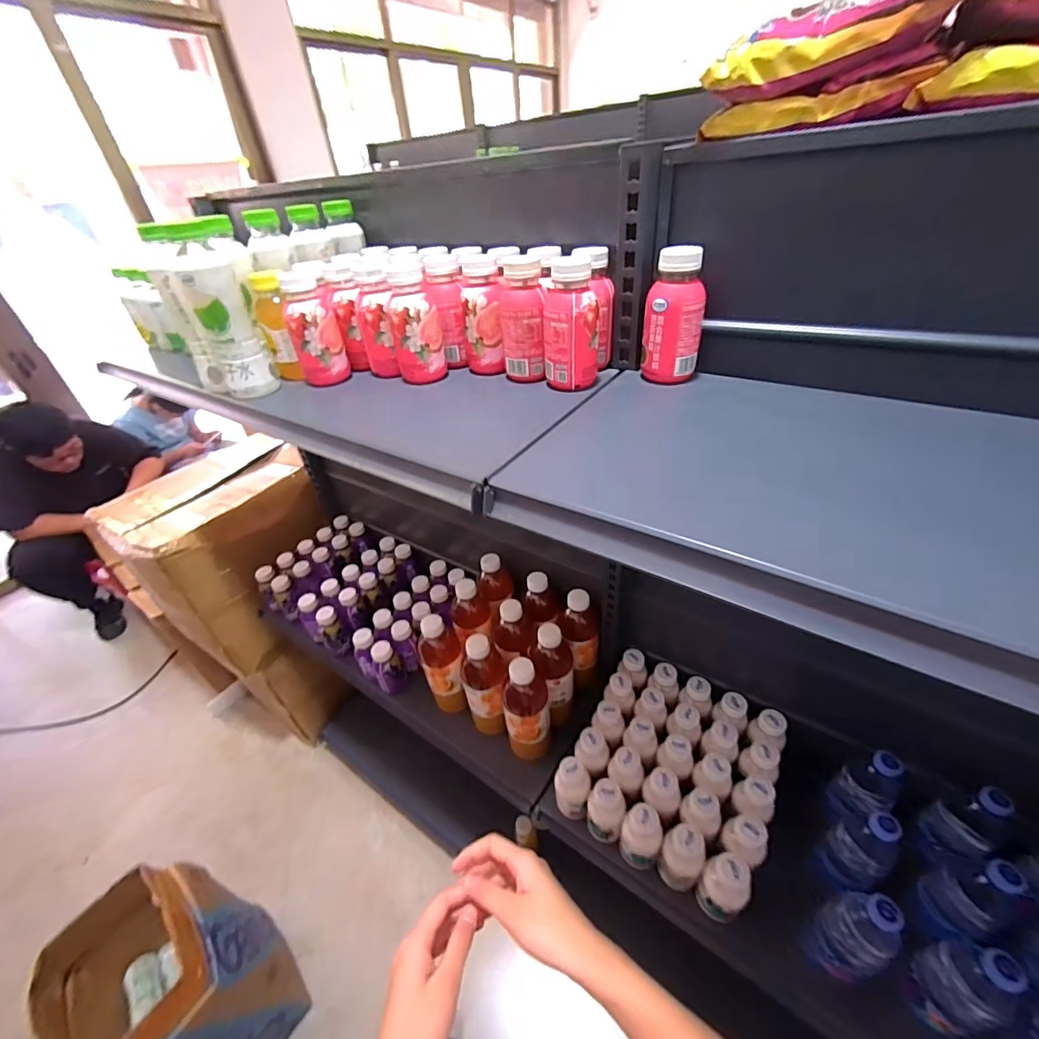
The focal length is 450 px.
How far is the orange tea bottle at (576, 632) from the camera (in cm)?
86.8
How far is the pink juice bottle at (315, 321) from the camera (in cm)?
56.1
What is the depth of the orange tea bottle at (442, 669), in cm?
86.1
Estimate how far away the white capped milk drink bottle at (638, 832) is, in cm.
67.9
